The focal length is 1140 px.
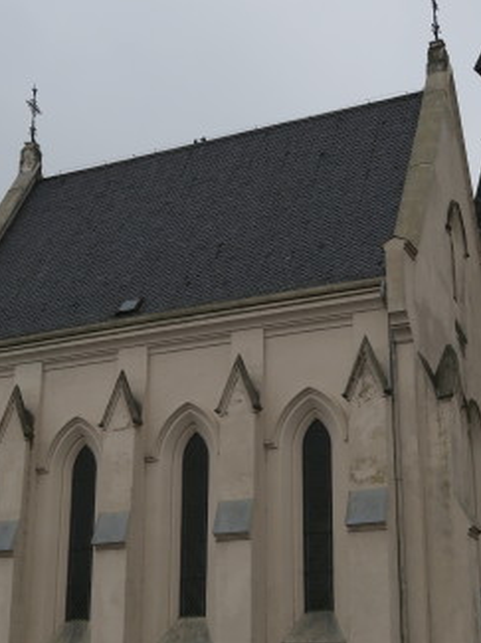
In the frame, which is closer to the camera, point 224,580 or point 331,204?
point 224,580

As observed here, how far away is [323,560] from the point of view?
23.4m

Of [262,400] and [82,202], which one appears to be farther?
[82,202]

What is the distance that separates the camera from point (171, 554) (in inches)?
980

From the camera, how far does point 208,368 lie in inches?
1015

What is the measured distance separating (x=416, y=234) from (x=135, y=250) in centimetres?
844

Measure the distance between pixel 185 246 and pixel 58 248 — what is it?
4.61 m

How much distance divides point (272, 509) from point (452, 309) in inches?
273

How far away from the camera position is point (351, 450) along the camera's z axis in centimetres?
2286

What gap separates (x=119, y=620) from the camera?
2385 cm

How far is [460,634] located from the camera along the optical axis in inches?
838

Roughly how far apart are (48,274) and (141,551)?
30.3ft

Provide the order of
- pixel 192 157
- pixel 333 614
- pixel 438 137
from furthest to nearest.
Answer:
pixel 192 157, pixel 438 137, pixel 333 614

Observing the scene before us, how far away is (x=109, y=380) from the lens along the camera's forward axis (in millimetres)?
26993

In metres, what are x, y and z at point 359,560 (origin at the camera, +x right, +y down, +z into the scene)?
(2.29, 4.62, 21.87)

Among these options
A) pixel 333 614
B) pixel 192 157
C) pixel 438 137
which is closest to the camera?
pixel 333 614

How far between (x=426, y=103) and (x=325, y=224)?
418 centimetres

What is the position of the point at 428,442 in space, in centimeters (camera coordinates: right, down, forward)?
(379, 244, 2297)

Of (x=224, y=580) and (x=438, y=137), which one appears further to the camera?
(x=438, y=137)

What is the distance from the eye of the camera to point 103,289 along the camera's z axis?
29.1 m

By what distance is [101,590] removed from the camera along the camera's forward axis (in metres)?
24.2

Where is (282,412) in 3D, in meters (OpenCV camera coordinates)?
(0.89, 1.95, 24.48)

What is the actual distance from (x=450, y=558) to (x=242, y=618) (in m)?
4.30
